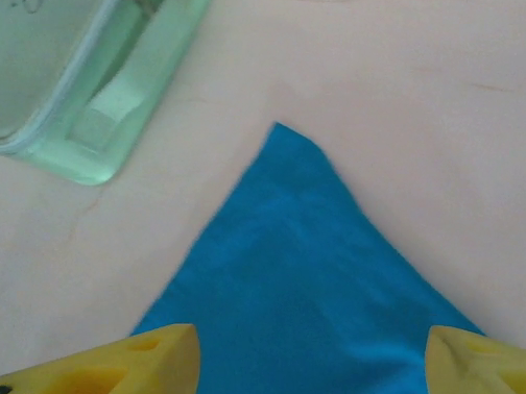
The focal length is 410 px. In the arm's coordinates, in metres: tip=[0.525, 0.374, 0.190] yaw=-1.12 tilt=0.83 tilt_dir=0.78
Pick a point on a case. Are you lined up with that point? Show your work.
Case: pixel (60, 43)
Going straight down, the gripper lands at: (405, 336)
Error right in the image ≈ -0.234 m
Error up in the image ≈ 0.210 m
Image right, in the arm's axes = (cos(yaw), sin(yaw)) = (cos(-1.12), sin(-1.12)) = (0.436, -0.900)
Image up, in the arm's axes = (-sin(yaw), cos(yaw)) = (0.900, 0.436)
Move = error right × image right + error up × image up = -0.234 × (0.436, -0.900) + 0.210 × (0.900, 0.436) = (0.087, 0.302) m
New position = tip + move = (0.525, 0.374) + (0.087, 0.302) = (0.612, 0.676) m
Distance to move = √(0.087² + 0.302²) = 0.314 m
Lined up (within 0.02 m)? 0.314 ≥ 0.02, so no
